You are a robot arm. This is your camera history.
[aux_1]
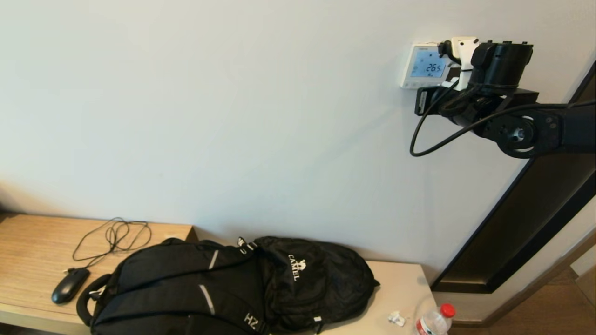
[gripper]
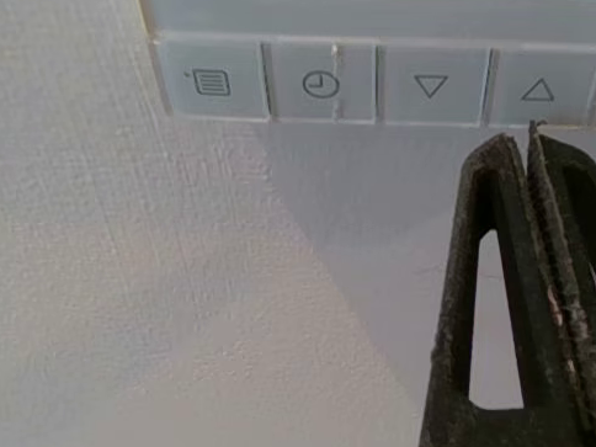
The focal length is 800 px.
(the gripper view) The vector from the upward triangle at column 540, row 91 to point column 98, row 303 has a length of 12.2 cm.
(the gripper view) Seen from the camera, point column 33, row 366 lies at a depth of 21.5 cm.
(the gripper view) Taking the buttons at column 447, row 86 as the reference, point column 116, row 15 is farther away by 2.2 cm.
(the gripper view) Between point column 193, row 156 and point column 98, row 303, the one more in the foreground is point column 193, row 156.
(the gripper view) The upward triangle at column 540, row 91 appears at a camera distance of 10.9 cm.
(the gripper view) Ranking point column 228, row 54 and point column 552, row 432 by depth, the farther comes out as point column 228, row 54.
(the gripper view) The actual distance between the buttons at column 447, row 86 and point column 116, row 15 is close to 5.6 cm.
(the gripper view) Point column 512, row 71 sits 10.7 cm from the camera.
